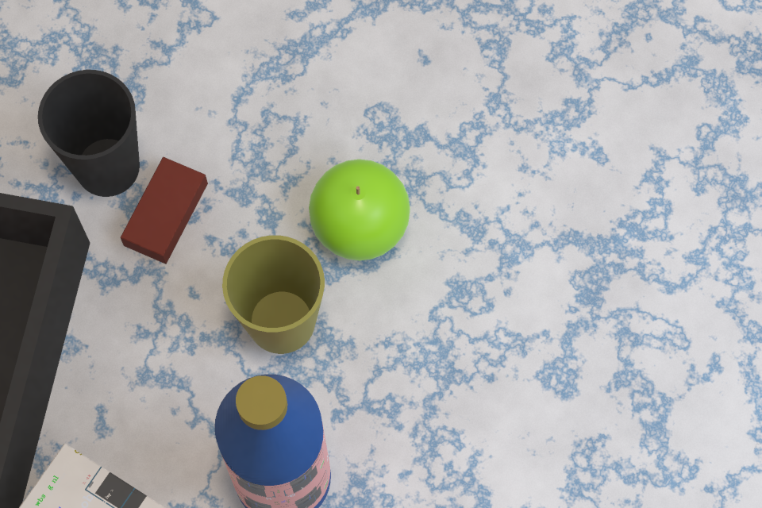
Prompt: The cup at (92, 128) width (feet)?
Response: 0.2

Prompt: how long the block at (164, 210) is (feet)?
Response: 0.2

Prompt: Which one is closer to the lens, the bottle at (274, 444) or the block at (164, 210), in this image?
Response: bottle

